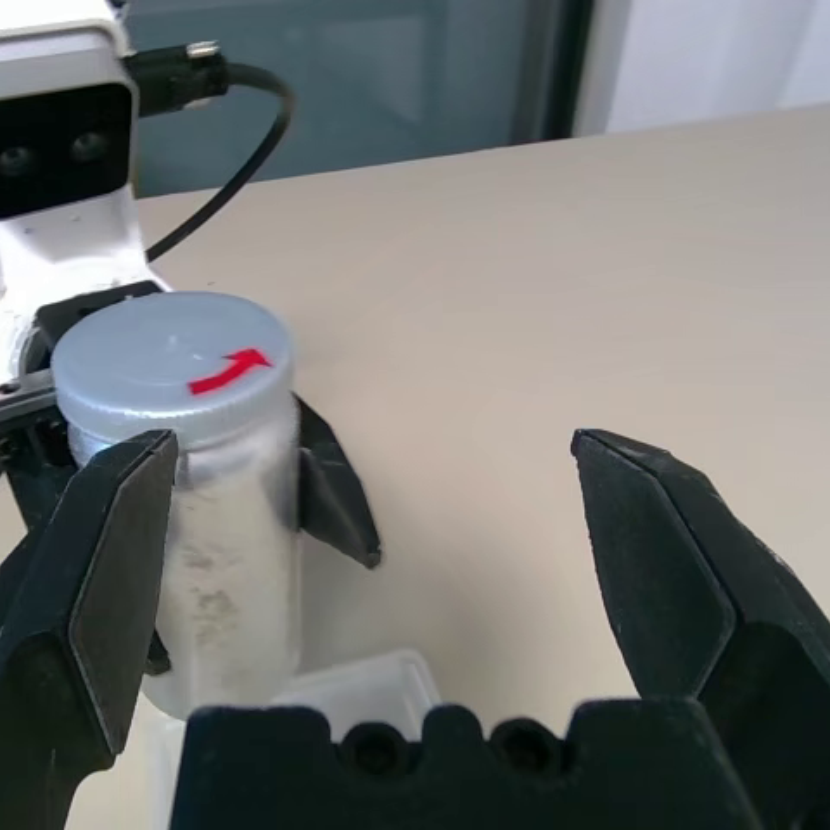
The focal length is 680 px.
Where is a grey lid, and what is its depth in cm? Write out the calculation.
Position in the image: (196, 363)
Edge pixels: (52, 370), (291, 370)
Apparent size = 291 - 52 = 239 px
Real size ≈ 4.9 cm
Depth = focal length * real size / apparent size = 680 * 4.9 / 239 = 13.9 cm
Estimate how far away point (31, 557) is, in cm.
8.5
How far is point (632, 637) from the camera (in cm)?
9.8
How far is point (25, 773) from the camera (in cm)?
7.4
